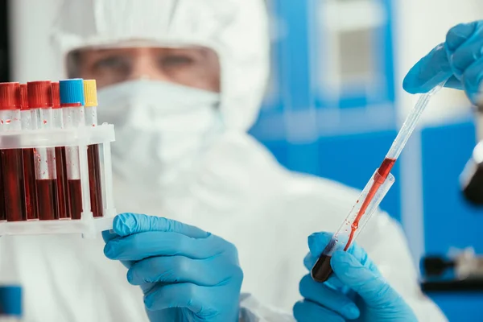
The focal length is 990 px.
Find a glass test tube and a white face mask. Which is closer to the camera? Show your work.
Glass test tube: at (72, 153), depth ≈ 76.2 cm
White face mask: at (158, 128), depth ≈ 107.5 cm
Compare the depths: 76.2 < 107.5
Closer to the camera: glass test tube
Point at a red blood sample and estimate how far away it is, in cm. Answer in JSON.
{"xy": [59, 158], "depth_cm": 76.0}
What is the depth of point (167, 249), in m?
0.823
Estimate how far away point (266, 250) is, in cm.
113.2
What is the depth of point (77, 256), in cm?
109.1
